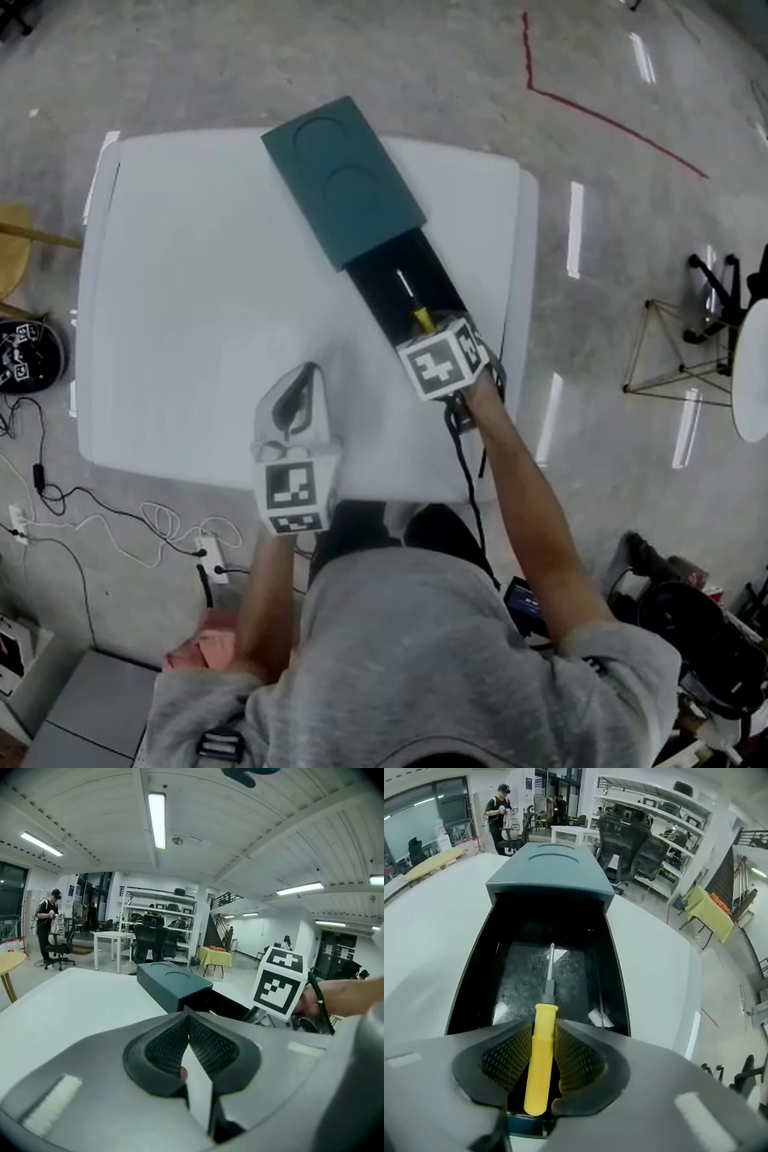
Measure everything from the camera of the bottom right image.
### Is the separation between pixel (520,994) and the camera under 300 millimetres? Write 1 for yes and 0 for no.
1

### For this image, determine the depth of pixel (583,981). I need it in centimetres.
around 15.0 centimetres

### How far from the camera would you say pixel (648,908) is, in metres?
around 1.962 metres

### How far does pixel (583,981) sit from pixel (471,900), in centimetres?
around 26.6 centimetres

